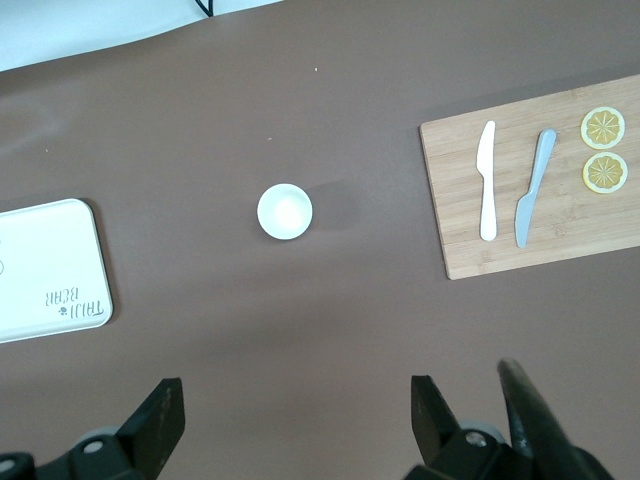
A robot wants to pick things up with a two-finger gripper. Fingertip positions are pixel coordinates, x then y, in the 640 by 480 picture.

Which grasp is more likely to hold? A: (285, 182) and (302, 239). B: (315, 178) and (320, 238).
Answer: A

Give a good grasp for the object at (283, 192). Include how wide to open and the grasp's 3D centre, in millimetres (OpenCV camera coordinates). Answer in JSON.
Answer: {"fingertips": [[289, 241], [290, 181]], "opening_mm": 90, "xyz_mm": [-49, -44, 584]}

